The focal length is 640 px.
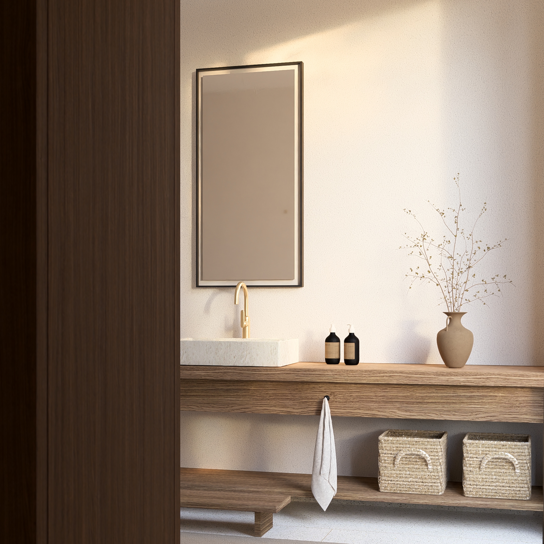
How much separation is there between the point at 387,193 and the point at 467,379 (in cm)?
102

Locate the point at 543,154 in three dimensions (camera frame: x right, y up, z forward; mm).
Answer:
(1265, 546, 2961)

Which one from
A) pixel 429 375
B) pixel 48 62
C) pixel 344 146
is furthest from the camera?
pixel 344 146

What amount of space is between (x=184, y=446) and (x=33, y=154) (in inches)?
116

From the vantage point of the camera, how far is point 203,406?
2904mm

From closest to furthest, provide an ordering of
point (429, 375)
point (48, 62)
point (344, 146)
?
point (48, 62) < point (429, 375) < point (344, 146)

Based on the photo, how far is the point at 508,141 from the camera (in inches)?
119

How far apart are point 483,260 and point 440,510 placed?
1194mm

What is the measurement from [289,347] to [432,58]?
157 cm

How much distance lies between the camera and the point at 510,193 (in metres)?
3.00

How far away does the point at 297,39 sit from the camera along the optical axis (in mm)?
3303

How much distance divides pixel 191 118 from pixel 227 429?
1.66 metres

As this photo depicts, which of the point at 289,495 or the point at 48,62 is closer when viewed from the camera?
the point at 48,62

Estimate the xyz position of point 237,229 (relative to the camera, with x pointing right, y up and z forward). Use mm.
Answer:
(-178, 222, 3307)

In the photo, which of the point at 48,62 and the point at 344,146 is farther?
the point at 344,146

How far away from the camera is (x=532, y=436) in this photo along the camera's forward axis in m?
2.93

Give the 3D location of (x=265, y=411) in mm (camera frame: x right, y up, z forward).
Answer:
(-30, -620, 2830)

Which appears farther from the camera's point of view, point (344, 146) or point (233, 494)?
point (344, 146)

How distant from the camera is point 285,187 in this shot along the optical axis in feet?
10.7

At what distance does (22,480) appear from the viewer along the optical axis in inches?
22.4

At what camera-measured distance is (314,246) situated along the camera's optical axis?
127 inches

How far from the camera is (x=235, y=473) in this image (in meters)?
3.17

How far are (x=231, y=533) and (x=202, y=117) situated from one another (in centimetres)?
206
